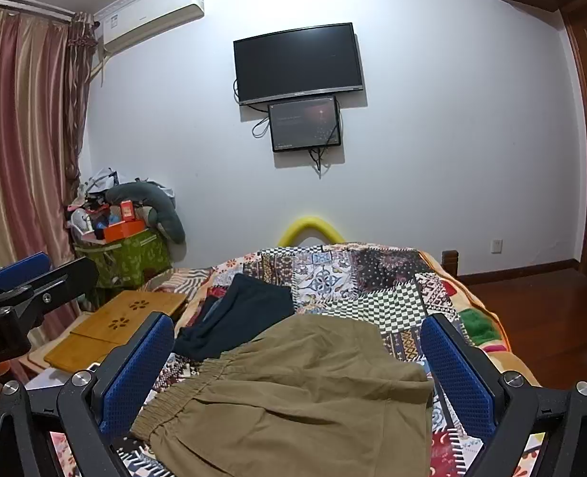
Could you tell me how far apart the surface at column 129, row 57 and the surface at column 210, row 145 really are, in m?

approx. 1.05 m

Could you tell me how far apart the surface at column 142, row 388 and the surface at column 471, row 306 really are, in m?

approx. 0.71 m

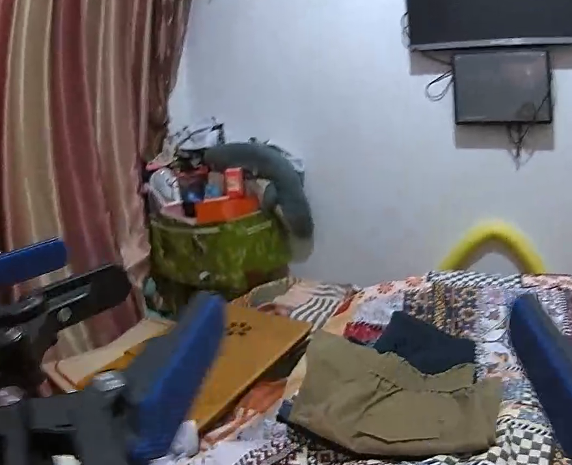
Could you tell me how far apart the surface at column 194, row 255 and the surface at column 216, row 261 really are, in m?

approx. 0.13 m

Could you tell me how far apart the surface at column 185, row 32 and the surface at column 203, row 69 really are, in m?

approx. 0.27 m

